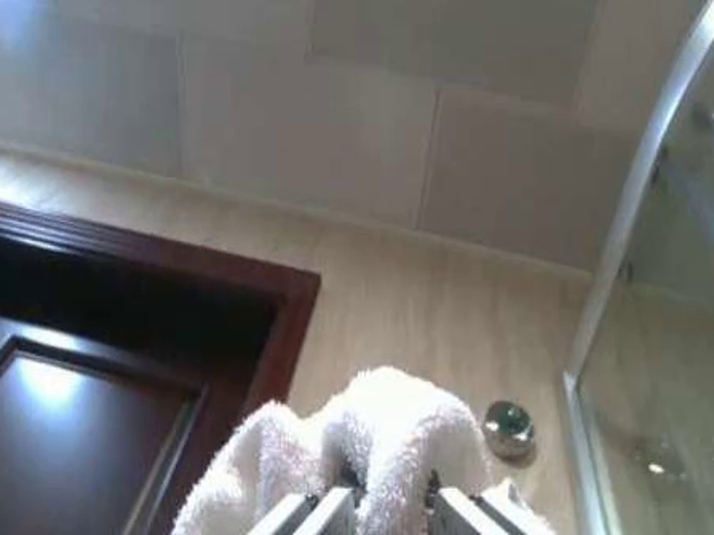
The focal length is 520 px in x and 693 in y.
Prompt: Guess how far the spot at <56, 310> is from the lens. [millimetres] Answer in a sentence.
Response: In this image, the depth of the spot at <56, 310> is roughly 1164 mm.

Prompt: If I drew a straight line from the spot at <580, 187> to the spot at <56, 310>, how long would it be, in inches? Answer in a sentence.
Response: Measured point to point, the spot at <580, 187> and the spot at <56, 310> are 47 in apart.

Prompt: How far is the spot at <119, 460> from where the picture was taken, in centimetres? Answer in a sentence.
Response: Measured from the camera, the spot at <119, 460> is 93 cm away.

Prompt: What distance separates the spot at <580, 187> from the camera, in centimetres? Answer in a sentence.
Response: Measured from the camera, the spot at <580, 187> is 121 cm away.

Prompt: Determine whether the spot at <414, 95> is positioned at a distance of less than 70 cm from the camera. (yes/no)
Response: No

